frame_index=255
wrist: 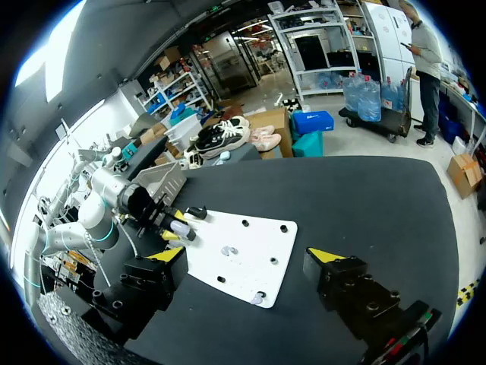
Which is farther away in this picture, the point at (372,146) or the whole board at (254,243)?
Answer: point at (372,146)
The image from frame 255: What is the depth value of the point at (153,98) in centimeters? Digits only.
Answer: 351.4
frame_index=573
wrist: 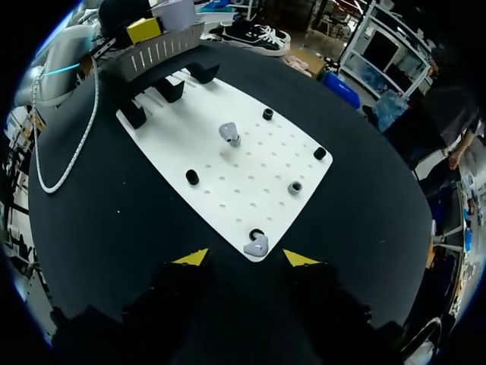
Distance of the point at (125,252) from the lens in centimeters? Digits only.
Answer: 12.7
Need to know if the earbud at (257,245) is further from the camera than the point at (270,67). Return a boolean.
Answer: false
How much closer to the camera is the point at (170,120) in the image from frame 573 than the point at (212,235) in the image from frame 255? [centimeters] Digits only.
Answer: 16.0
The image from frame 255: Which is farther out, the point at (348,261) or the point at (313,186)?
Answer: point at (313,186)
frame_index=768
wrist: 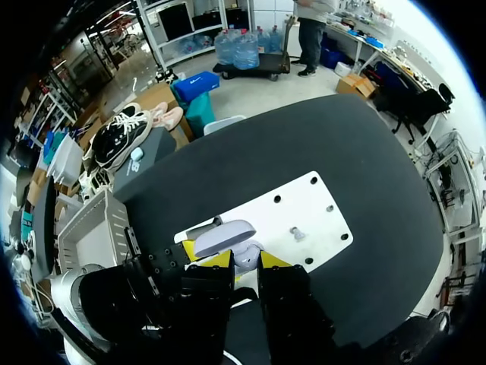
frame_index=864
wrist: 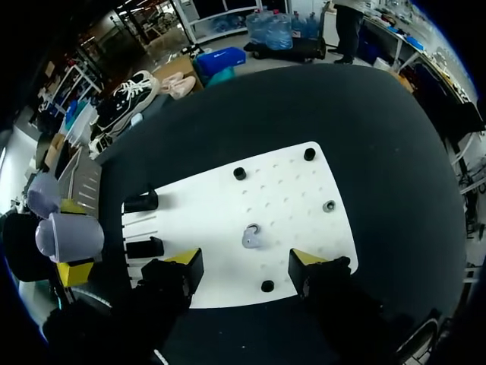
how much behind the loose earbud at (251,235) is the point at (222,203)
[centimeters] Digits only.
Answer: 4.3
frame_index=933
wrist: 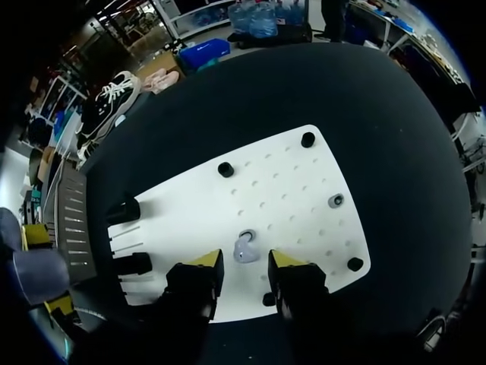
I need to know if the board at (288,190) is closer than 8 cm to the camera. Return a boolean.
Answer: false
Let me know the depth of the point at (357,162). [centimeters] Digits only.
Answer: 13.4
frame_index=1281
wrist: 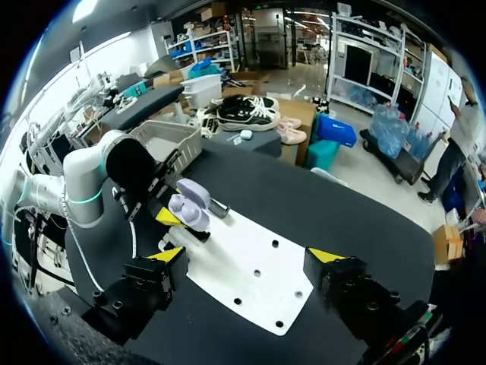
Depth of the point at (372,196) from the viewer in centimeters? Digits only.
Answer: 113.7
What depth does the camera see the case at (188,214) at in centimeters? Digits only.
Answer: 15.3
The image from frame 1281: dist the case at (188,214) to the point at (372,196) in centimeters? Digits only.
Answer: 156.3
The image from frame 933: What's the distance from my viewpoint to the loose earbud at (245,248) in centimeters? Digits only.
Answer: 10.2
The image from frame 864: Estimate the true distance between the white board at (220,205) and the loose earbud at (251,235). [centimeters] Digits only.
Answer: 5.8
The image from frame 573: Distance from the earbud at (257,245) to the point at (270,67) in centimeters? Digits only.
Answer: 33.0
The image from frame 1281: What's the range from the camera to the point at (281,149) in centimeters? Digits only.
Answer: 81.1
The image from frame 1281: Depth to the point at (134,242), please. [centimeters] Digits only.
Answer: 29.6
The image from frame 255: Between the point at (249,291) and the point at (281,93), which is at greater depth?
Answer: point at (281,93)
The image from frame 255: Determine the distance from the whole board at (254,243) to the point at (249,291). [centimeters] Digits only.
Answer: 9.0
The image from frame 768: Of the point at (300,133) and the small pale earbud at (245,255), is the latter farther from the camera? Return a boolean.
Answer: false
